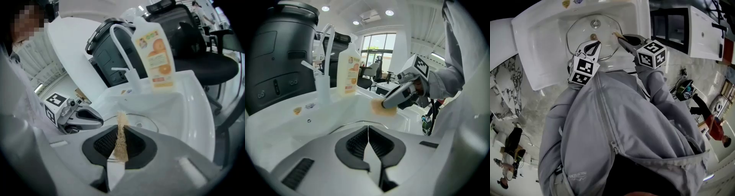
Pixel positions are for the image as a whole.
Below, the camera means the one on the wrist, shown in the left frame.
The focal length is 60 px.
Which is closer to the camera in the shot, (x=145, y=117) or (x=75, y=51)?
(x=145, y=117)

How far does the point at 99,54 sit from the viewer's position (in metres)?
0.513

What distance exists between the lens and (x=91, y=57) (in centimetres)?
80.3

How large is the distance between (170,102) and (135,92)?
0.556 ft

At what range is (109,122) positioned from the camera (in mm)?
372

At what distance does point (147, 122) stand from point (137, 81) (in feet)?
0.760

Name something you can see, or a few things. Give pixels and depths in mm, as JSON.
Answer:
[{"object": "orange-labelled soap bottle", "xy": [155, 53], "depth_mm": 130}, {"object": "curved white faucet", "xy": [121, 51], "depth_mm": 198}]

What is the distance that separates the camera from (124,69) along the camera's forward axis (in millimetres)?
261

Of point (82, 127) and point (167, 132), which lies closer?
point (82, 127)

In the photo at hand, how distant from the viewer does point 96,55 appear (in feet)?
1.793

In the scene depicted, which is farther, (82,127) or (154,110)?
(154,110)

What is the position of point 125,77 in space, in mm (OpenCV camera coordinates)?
(39, -191, 569)

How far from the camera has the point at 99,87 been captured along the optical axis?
640 millimetres

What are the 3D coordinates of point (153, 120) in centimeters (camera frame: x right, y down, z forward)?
(17.6, 13.4, 28.0)

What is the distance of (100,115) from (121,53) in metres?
0.251

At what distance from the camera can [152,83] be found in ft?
0.682

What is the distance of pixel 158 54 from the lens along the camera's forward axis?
4.96 inches

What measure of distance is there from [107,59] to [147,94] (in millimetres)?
516
